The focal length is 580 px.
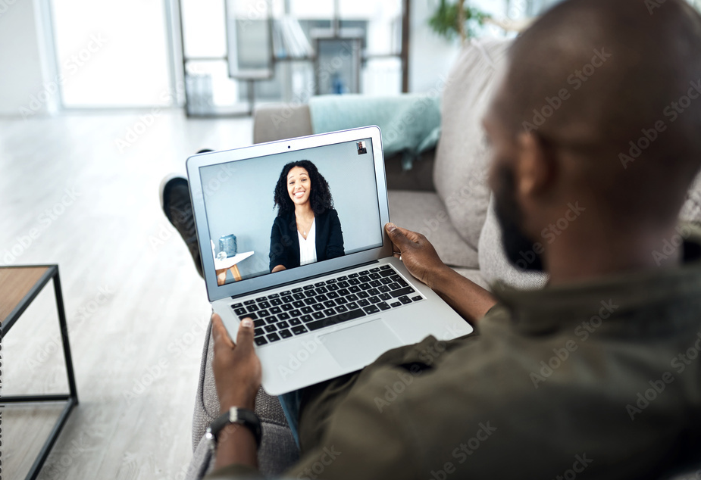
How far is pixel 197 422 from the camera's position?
1.01m

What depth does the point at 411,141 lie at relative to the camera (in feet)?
6.75

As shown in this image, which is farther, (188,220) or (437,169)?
(437,169)

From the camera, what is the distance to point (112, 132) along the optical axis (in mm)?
4386

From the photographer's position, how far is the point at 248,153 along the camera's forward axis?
3.45 feet

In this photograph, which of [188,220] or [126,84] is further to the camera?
[126,84]

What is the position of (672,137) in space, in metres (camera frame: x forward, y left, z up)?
(0.52, -0.29, 0.09)

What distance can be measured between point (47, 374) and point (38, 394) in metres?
0.09

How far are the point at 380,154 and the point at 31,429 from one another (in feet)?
3.89

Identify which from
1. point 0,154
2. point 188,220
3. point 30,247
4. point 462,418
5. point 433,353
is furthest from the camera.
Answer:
point 0,154

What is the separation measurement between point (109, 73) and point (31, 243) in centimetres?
283

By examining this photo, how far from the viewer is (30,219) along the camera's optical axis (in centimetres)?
285

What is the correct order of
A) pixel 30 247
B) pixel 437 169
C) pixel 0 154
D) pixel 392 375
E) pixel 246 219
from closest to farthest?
pixel 392 375, pixel 246 219, pixel 437 169, pixel 30 247, pixel 0 154

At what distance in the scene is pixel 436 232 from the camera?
168 cm

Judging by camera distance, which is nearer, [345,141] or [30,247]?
[345,141]

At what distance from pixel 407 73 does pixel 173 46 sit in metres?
2.00

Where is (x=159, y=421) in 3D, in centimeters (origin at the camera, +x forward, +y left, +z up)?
(158, 52, -50)

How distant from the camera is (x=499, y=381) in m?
0.51

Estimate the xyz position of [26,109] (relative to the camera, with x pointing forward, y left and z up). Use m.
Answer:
(4.79, 2.66, 1.08)

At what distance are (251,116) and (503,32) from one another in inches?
95.3

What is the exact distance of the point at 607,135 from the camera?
0.51m

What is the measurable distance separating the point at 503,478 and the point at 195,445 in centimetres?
67

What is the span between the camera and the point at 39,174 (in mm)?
3462
